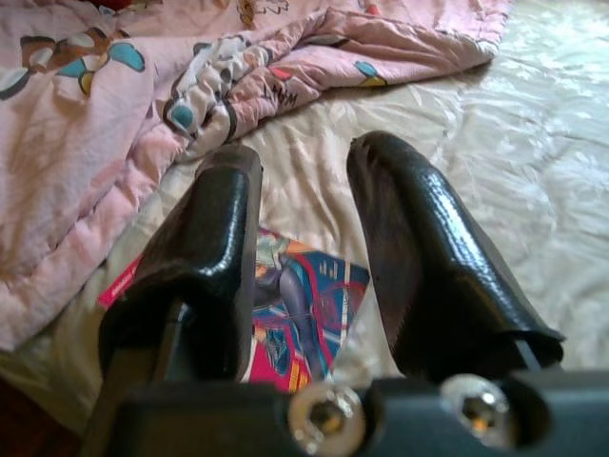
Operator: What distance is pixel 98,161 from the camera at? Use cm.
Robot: 39cm
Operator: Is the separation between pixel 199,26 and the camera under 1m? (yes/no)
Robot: yes
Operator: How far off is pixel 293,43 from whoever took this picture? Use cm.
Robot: 59cm
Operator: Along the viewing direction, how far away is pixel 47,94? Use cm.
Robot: 43cm
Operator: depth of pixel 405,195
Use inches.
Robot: 3in
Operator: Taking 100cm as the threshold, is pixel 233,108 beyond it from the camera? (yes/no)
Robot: no
